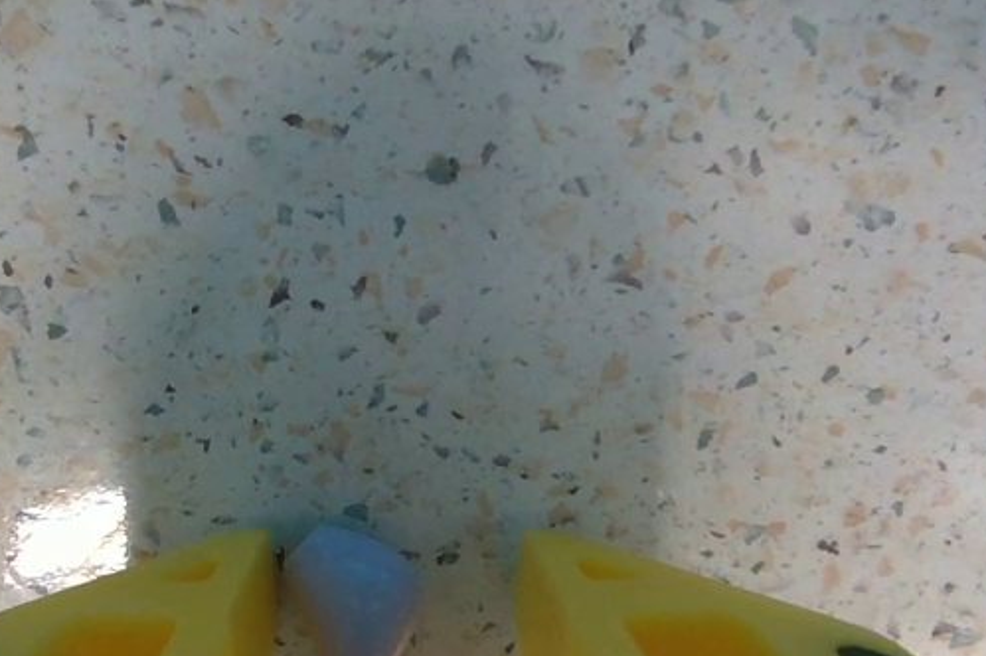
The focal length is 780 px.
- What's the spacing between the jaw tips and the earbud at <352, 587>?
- 0.9 cm
